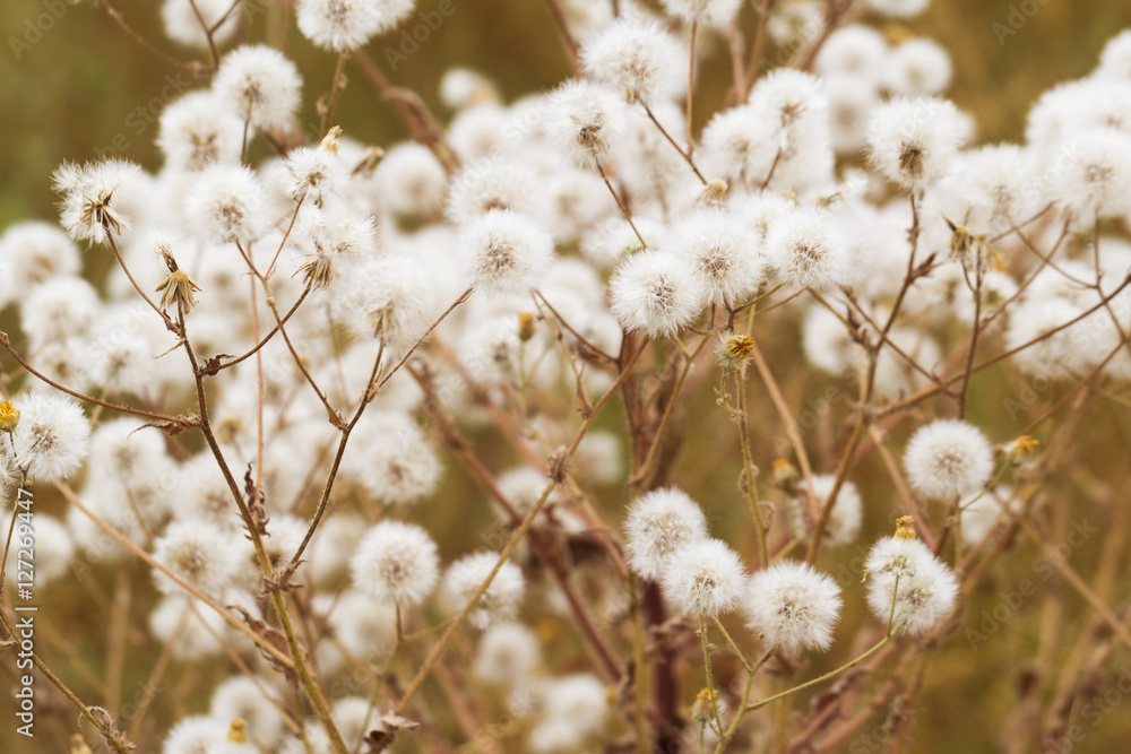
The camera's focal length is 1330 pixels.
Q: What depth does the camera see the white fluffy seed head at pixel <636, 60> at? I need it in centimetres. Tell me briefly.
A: 29.2 cm.
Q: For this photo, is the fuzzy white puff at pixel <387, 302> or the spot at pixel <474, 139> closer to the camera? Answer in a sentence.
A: The fuzzy white puff at pixel <387, 302> is the nearer one.
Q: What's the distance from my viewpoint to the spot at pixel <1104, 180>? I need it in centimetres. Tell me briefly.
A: Around 29.8 cm.
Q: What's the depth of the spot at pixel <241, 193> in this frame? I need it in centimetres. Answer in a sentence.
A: The spot at pixel <241, 193> sits about 26.3 cm away.
